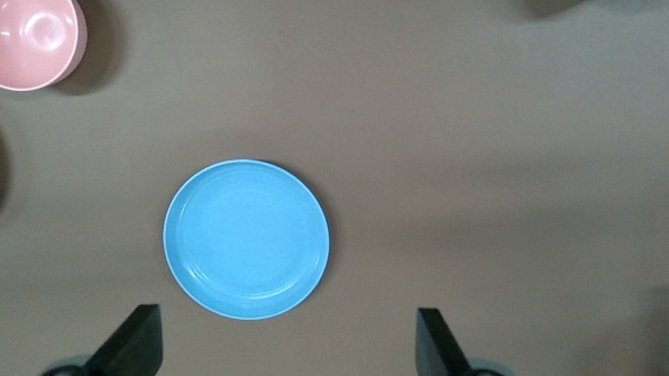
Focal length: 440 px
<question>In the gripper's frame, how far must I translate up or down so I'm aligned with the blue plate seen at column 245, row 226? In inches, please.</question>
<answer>down: 2.5 in</answer>
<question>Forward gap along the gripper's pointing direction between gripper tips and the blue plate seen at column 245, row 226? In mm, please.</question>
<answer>368 mm</answer>
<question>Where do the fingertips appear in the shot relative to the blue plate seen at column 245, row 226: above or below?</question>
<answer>below</answer>
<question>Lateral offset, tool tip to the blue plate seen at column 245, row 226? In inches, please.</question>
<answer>left: 3.1 in</answer>
